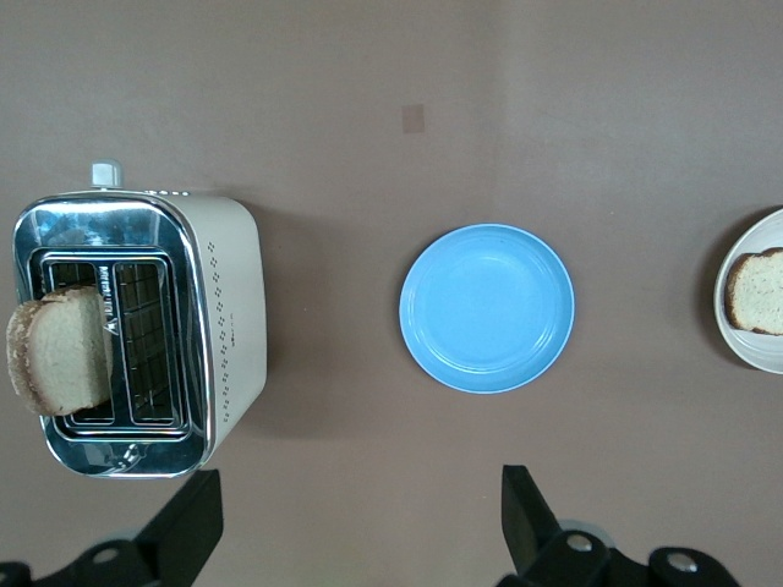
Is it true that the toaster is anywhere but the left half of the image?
no
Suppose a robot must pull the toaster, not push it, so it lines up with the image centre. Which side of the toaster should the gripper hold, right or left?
right
